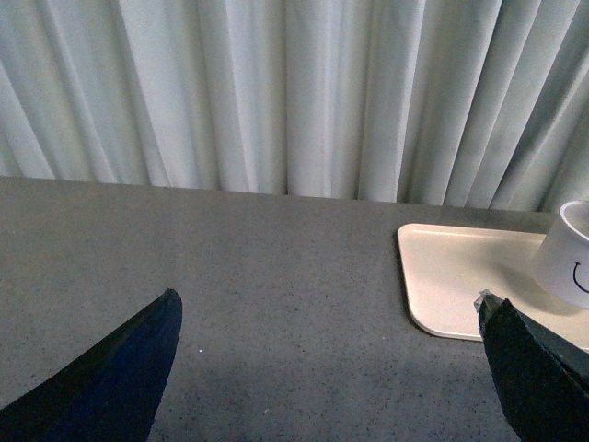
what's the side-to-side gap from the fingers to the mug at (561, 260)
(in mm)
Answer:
right by 268 mm
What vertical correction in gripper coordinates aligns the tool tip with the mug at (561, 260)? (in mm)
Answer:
down by 148 mm
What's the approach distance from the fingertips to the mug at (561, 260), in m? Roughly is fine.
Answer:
0.23 m
